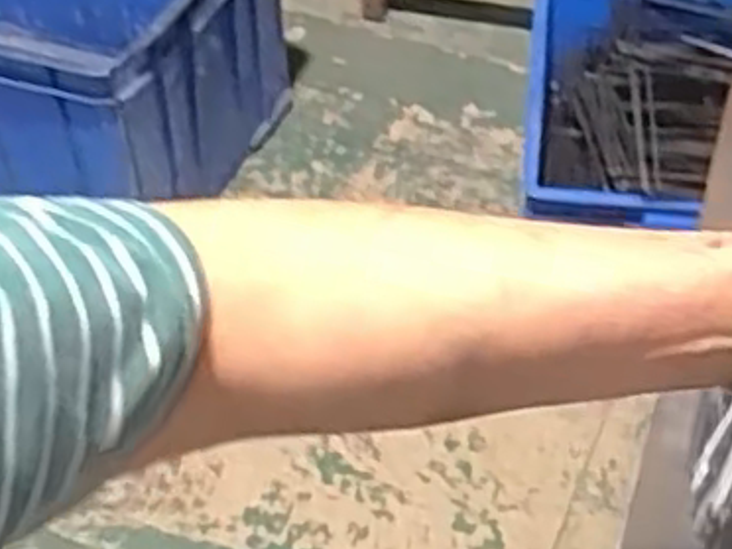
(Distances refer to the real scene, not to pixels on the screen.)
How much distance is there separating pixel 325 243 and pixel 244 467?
1.07m

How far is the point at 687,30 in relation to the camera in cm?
175.0

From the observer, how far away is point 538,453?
1.42 m

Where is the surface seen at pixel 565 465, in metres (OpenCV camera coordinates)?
(0.244, 0.233, 1.411)

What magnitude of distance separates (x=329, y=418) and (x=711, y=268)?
13.6cm

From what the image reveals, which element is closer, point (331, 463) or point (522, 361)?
point (522, 361)

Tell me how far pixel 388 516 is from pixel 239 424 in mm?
992

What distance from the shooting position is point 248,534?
1.36m

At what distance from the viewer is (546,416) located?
1447 mm

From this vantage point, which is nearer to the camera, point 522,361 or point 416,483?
point 522,361

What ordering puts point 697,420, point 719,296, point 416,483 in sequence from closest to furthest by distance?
1. point 719,296
2. point 697,420
3. point 416,483

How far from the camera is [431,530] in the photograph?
135.4 cm

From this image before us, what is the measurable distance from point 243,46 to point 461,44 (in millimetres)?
495

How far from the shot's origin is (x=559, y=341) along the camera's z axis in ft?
1.23

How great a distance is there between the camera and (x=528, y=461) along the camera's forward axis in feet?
4.63

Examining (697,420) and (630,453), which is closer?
(697,420)

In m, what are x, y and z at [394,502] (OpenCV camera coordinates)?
(0.034, 0.270, 1.378)

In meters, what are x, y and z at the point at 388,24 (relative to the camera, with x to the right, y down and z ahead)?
(0.043, -0.425, 2.080)

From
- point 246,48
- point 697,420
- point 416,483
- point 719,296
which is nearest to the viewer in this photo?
point 719,296

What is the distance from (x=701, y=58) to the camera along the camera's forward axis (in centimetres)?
173.5

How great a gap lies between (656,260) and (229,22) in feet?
4.43

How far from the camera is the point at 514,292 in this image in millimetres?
375

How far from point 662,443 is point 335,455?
0.89m
